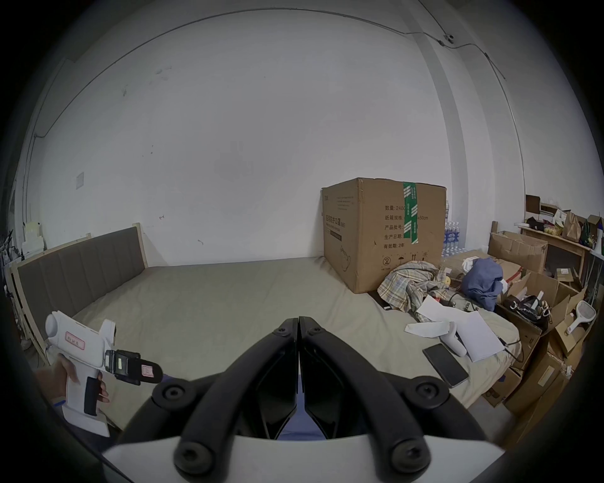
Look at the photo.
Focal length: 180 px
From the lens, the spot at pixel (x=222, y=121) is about 40.3 inches away.
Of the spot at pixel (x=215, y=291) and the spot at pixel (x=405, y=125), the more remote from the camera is the spot at pixel (x=405, y=125).
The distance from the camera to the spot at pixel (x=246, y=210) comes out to 47.2 inches.
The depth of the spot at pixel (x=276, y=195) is 47.4 inches.
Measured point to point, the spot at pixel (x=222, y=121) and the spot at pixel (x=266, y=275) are 44.5 inches apart.
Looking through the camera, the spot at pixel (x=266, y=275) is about 38.8 inches away.
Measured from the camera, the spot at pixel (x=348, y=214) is 31.1 inches away.
